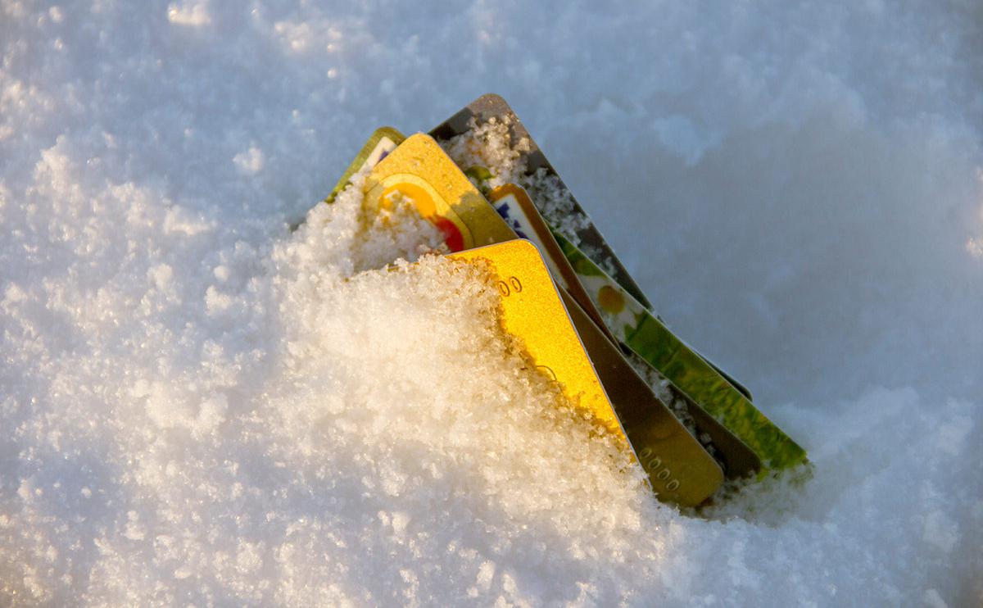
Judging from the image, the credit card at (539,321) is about 3.3 inches long.
